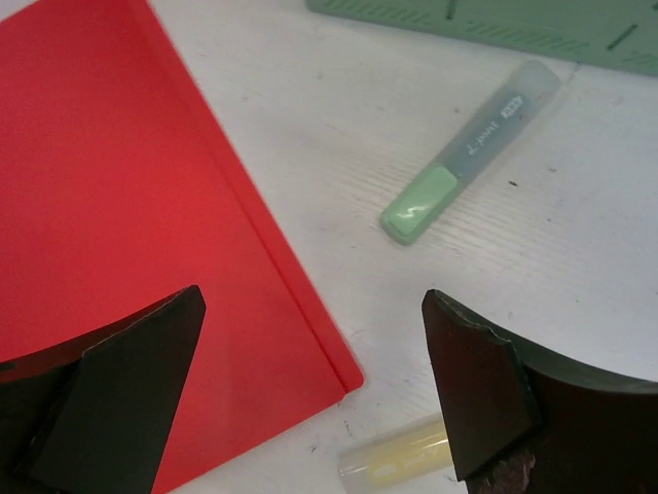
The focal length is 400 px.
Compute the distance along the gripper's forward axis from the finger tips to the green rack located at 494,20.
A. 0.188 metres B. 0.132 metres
B.
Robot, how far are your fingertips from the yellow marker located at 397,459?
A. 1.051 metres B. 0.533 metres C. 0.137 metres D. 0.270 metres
C.
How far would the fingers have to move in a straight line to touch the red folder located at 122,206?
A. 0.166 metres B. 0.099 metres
A.
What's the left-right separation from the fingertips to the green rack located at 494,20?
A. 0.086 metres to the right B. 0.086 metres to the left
A.
